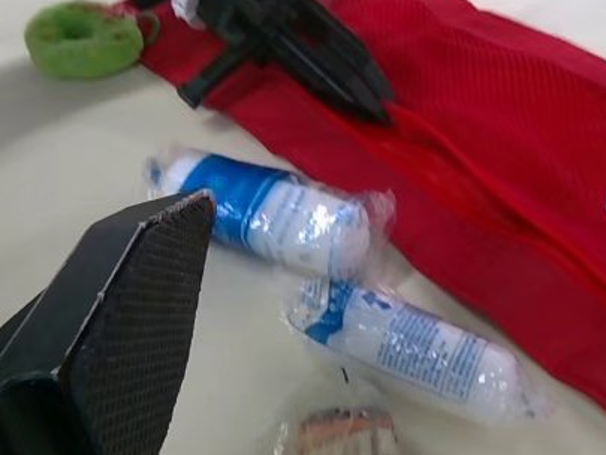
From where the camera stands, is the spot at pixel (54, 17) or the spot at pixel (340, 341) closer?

spot at pixel (340, 341)

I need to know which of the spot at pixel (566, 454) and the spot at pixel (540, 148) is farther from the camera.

spot at pixel (540, 148)

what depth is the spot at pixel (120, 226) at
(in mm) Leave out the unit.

79

